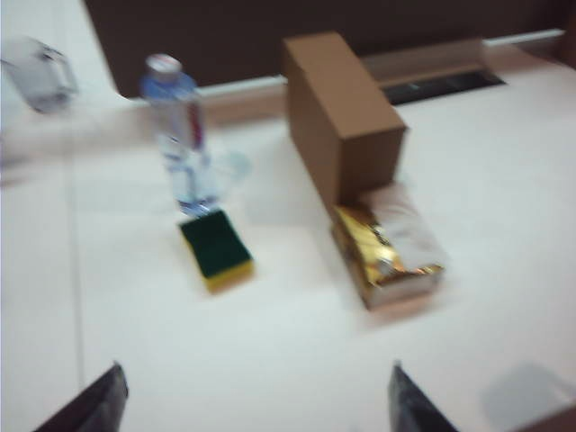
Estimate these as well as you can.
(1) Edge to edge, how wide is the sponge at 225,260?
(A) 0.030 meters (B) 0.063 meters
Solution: B
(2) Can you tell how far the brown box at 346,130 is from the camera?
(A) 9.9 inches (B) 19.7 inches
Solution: B
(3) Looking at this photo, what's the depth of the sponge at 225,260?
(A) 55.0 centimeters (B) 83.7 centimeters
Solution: A
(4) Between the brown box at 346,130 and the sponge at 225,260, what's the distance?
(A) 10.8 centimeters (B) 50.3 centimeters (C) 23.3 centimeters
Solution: C
